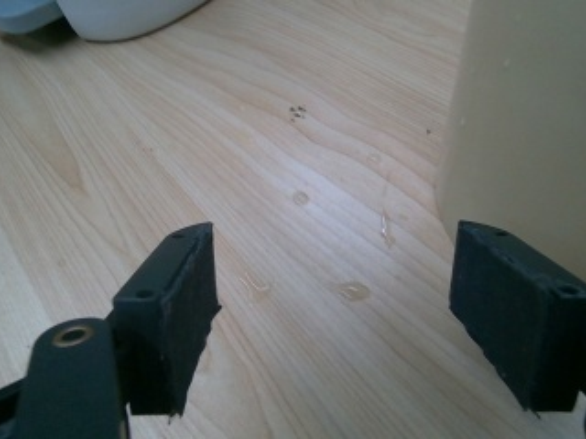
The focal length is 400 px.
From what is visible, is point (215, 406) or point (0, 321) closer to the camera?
point (215, 406)

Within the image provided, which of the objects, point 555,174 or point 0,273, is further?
point 0,273

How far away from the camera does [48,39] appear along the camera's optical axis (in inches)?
11.38

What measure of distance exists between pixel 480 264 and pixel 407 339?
75mm

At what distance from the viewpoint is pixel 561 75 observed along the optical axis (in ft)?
0.31

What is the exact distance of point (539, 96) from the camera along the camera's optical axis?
103 mm

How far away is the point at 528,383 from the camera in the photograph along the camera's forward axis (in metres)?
0.07

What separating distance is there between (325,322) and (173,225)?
0.275 ft

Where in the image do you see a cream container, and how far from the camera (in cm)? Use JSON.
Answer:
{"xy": [579, 138], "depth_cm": 9.8}

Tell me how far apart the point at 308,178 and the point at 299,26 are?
0.14m

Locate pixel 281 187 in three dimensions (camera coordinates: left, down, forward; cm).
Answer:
(0.6, -1.6, 19.5)

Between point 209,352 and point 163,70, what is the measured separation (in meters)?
0.19

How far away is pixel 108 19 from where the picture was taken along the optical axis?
26.5cm

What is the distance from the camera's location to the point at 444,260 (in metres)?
0.17

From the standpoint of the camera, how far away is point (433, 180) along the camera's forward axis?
0.19 metres

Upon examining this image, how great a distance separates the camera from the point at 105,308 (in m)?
0.16

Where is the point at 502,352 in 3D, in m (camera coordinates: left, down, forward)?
(-0.041, 0.026, 0.077)

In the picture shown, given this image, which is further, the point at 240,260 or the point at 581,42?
the point at 240,260
